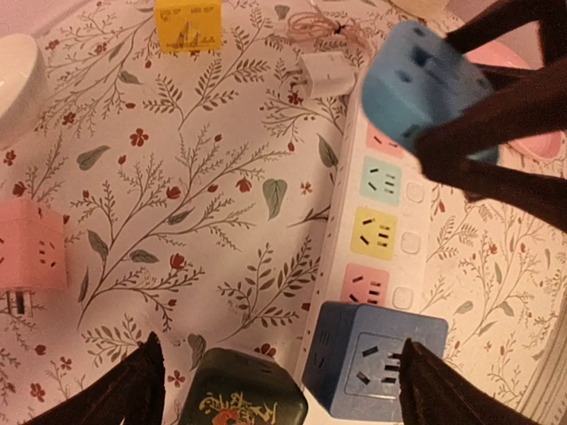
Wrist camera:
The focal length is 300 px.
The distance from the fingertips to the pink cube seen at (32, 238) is 0.175 m.
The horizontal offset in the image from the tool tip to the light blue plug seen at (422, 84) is 0.046 m to the right.
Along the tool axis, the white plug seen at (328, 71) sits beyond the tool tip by 0.214 m.
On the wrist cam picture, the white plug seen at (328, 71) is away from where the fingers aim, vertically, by 0.091 m up.
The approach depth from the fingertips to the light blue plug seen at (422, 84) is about 0.033 m.
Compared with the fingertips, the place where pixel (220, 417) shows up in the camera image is lower.
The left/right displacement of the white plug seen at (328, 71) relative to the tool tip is 0.041 m to the right.
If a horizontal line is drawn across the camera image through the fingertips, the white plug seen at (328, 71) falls above it.
